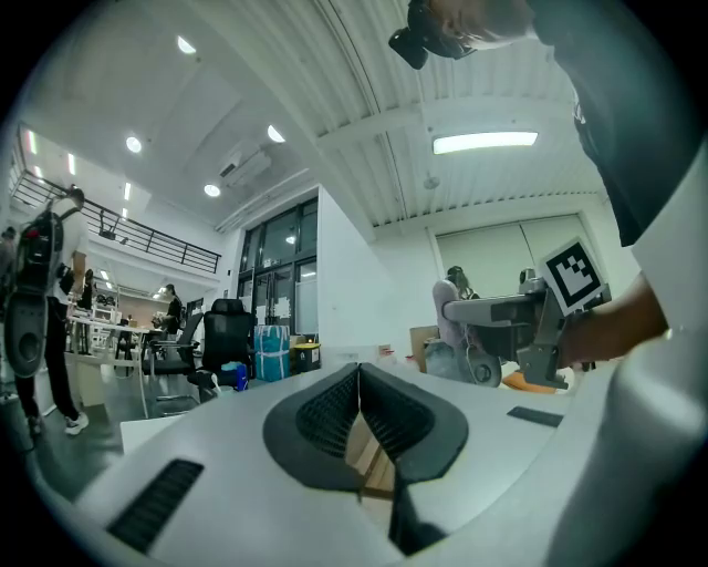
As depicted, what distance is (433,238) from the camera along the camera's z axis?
2.584 meters

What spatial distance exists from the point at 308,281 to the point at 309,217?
1827 millimetres

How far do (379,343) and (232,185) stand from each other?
5631mm

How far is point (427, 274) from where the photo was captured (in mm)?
2530

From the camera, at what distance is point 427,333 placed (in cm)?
225.7

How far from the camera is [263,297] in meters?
4.177

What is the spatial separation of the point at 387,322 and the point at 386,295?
1.474ft

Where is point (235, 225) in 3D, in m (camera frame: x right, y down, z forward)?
(-4.106, -1.953, 4.823)

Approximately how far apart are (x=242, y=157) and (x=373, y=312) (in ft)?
15.814

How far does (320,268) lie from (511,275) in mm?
3480

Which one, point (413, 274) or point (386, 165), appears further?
point (413, 274)

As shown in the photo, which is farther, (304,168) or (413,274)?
(304,168)

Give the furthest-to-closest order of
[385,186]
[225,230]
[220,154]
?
[225,230]
[220,154]
[385,186]

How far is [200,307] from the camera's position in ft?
15.253

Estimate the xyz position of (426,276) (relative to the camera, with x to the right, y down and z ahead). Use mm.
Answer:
(1127, -98, 2530)

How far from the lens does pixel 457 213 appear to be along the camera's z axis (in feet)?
8.114

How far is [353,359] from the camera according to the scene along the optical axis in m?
2.560

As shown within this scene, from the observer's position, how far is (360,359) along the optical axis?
2.514 m

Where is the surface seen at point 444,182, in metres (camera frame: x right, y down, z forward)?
(1.209, -1.370, 1.922)

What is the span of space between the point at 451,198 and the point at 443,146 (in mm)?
1321

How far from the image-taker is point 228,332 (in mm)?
1383

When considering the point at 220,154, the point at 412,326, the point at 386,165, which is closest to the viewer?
the point at 386,165

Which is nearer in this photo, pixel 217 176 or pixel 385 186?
pixel 385 186
